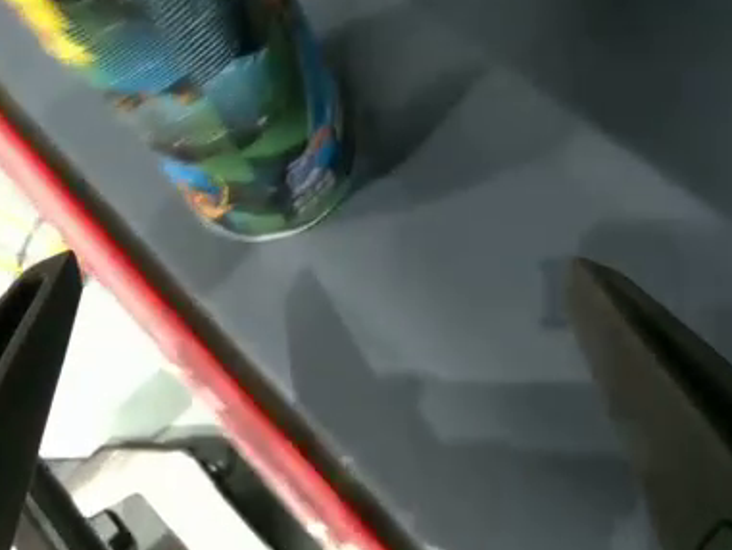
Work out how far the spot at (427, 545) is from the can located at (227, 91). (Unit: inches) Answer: 6.2 in.
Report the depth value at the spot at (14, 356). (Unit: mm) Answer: 85 mm.
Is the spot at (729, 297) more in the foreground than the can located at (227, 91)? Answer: No.
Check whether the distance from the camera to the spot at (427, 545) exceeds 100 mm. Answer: Yes.
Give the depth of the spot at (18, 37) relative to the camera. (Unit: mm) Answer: 284 mm.
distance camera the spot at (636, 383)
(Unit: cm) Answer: 10.4 cm.
